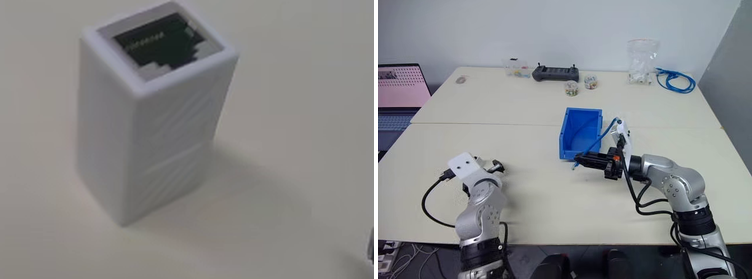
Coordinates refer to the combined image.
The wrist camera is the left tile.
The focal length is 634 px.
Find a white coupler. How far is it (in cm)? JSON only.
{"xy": [157, 113], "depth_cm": 9.2}
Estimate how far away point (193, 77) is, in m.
0.090
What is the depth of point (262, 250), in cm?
11.1
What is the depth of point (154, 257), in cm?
11.2
